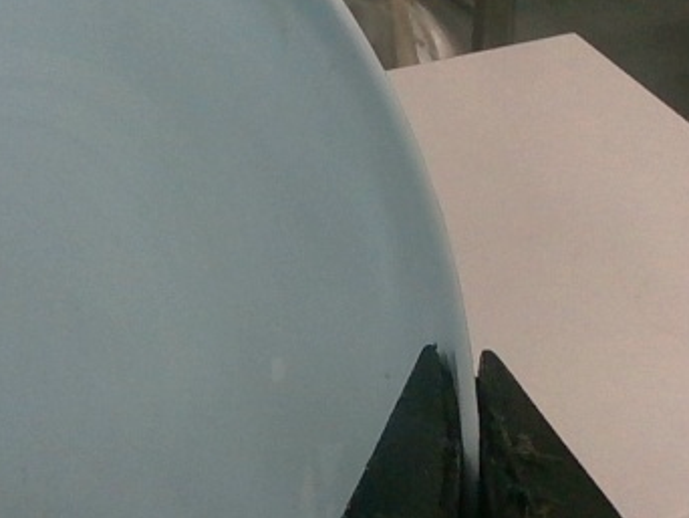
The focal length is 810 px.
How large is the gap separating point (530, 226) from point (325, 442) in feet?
1.663

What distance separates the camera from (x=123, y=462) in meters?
0.127

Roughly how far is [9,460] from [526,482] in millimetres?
94

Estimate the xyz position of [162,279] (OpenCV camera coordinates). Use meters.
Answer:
(-0.028, 0.003, 0.124)

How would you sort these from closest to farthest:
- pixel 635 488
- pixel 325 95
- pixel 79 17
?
1. pixel 325 95
2. pixel 79 17
3. pixel 635 488

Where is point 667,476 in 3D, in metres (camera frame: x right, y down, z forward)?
(0.173, 0.116, 0.433)

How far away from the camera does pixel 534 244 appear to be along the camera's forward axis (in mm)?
575

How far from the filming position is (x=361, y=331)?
0.102m

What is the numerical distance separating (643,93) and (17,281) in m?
0.691

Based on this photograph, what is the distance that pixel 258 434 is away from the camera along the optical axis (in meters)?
0.113

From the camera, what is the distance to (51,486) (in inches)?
5.23

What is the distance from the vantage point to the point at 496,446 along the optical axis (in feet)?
0.264

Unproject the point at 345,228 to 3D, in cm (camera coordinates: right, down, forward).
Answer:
(0.0, -0.4, 10.2)

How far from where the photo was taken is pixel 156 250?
0.124m

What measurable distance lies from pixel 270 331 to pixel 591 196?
0.542 meters

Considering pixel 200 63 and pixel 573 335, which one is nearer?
pixel 200 63

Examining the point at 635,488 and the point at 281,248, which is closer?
the point at 281,248

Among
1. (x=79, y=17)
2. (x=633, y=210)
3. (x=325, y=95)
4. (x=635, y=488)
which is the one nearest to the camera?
(x=325, y=95)

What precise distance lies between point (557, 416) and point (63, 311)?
383 mm

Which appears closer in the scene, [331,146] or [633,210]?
[331,146]

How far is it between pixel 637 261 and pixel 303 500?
49.5 cm

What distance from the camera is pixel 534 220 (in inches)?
23.49

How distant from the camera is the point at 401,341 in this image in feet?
0.320
